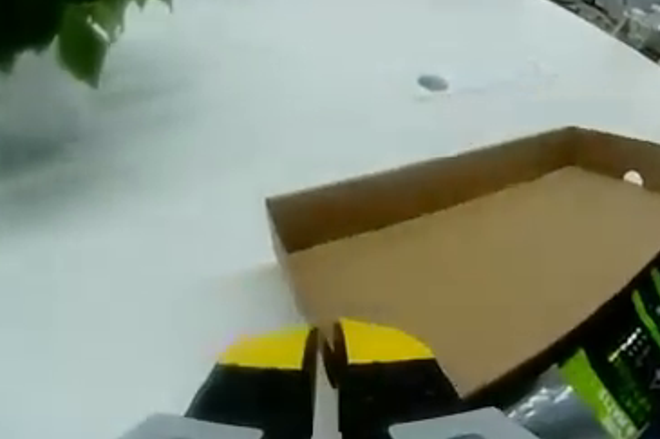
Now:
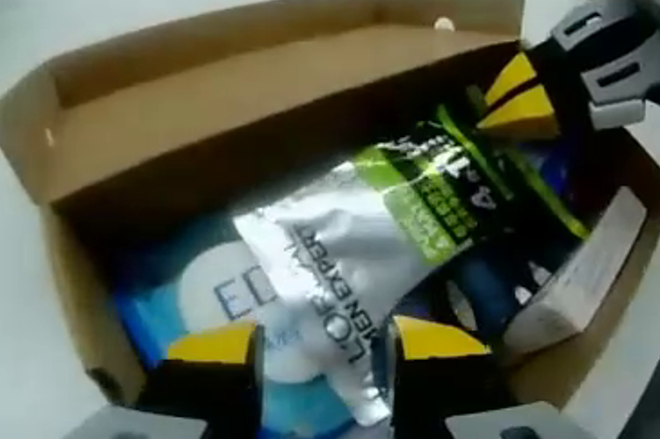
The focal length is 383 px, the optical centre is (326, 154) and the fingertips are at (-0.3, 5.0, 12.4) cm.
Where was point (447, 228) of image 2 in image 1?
[632, 417]
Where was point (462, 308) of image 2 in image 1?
out of view
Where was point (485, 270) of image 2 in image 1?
out of view
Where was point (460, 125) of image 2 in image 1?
[647, 309]
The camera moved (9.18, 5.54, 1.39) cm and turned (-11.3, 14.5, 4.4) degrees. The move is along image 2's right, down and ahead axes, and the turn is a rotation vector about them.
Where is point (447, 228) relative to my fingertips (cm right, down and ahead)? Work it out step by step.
Match in image 1: (632, 417)
Lens distortion: too large to triangulate
Depth by eye ~ 17.2 cm
Right of the camera ~ 5.7 cm
Down from the camera ~ 3.5 cm
From the fingertips = (right, down, depth) - fingertips = (5.7, 3.5, 17.2) - (-0.3, 5.0, 12.4) = (6.0, -1.5, 4.8) cm
Would the fingertips close on that exact spot? no
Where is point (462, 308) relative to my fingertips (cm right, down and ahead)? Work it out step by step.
Match in image 1: out of view, so can't triangulate
Depth by eye ~ 15.3 cm
Right of the camera ~ 6.0 cm
Down from the camera ~ 6.8 cm
From the fingertips = (right, down, depth) - fingertips = (6.0, 6.8, 15.3) - (-0.3, 5.0, 12.4) = (6.3, 1.8, 2.9) cm
Would the fingertips close on that exact spot? no
